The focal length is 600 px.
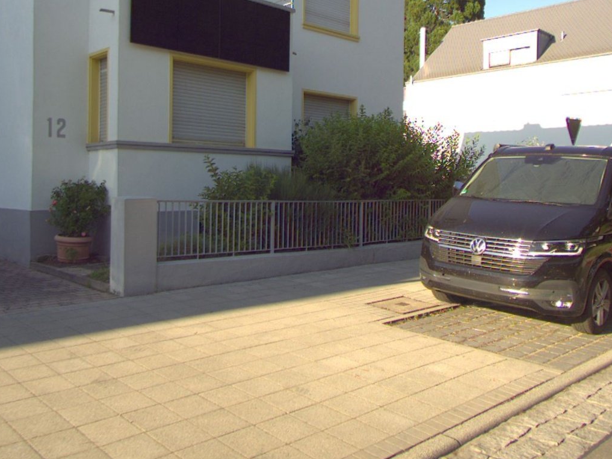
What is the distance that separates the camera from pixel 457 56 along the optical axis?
121 feet

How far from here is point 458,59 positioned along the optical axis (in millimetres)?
37587

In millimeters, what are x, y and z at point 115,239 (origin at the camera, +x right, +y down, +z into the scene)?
(-2341, 120, 7142)

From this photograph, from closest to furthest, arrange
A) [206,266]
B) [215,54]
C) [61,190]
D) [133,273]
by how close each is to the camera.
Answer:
[133,273] → [206,266] → [61,190] → [215,54]

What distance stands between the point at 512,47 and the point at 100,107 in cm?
2885

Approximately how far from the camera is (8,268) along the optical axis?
883 centimetres

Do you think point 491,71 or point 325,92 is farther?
point 491,71

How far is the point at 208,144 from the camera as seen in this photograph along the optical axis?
401 inches

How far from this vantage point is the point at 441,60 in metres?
37.5

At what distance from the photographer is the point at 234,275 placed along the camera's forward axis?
27.1ft

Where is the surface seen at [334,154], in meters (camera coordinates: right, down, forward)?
(0.46, -1.21, 10.09)

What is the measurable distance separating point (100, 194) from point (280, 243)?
2.96 m

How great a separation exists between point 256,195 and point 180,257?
1.70 meters

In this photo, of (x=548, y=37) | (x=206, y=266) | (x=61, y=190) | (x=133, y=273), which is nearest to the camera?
(x=133, y=273)

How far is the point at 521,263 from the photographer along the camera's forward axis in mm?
6319

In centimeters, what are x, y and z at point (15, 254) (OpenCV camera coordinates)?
(-483, 43, 953)

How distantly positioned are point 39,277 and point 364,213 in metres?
5.41

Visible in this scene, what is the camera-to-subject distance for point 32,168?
901cm

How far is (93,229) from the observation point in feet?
29.6

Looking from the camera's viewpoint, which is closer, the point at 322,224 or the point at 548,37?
the point at 322,224

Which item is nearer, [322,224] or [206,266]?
[206,266]

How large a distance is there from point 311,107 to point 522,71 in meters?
22.4

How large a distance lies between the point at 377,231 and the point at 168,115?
4.18 meters
